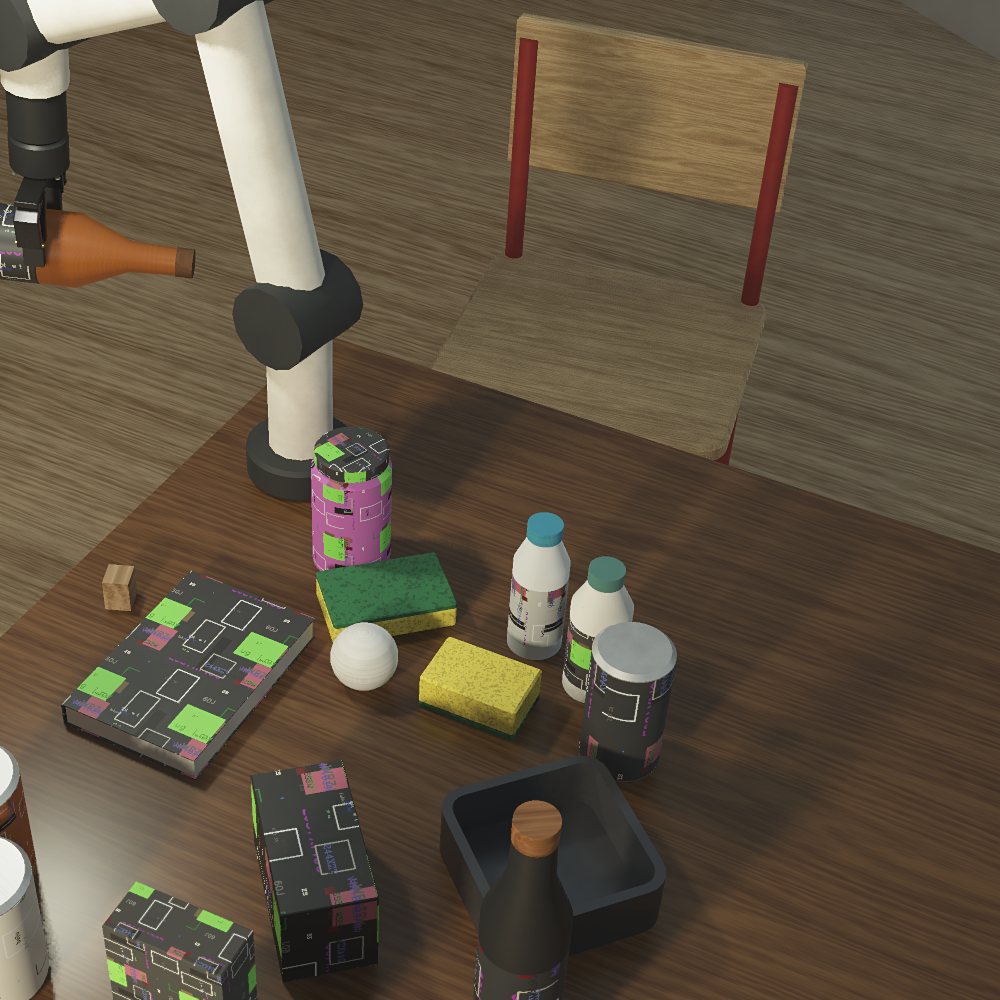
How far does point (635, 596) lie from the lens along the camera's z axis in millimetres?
1507

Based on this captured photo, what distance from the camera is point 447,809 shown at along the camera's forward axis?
1.240 m

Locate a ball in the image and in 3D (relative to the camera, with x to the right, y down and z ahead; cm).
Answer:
[364, 656], at (-11.1, 12.8, 135.9)

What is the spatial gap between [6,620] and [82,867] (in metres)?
1.417

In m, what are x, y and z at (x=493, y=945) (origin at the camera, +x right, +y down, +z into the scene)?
(-0.004, 0.282, 1.047)

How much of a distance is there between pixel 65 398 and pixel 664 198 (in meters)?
1.456

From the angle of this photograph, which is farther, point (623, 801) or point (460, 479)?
point (460, 479)

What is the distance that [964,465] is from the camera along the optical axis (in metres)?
3.032

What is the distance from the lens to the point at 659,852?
4.202 ft

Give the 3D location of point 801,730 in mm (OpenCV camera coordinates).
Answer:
(253, 193, 1390)

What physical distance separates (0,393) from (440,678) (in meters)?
1.910

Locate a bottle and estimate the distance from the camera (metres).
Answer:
(539,590), 1.385 metres

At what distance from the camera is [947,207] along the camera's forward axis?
3790 mm

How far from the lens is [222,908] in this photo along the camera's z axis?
121.7 cm

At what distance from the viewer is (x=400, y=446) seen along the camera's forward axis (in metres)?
1.660

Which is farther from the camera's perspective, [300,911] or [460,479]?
[460,479]

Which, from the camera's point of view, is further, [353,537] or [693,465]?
[693,465]

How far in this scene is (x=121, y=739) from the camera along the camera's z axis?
1328mm

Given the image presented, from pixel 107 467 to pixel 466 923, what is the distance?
1827 mm
